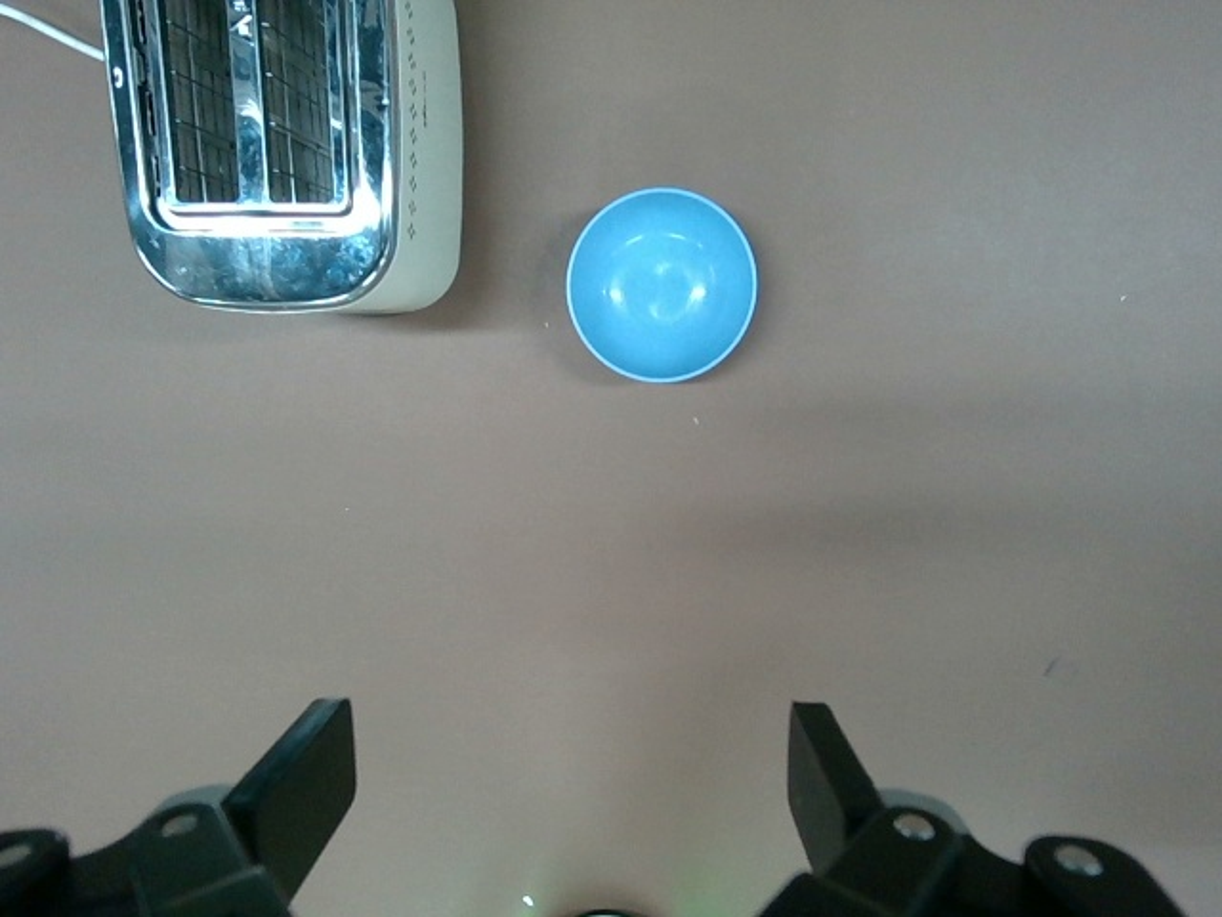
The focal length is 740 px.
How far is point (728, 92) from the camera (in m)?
0.547
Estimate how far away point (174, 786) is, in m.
0.660
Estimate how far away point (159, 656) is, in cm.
63.8
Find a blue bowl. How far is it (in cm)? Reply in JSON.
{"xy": [663, 285], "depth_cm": 55.5}
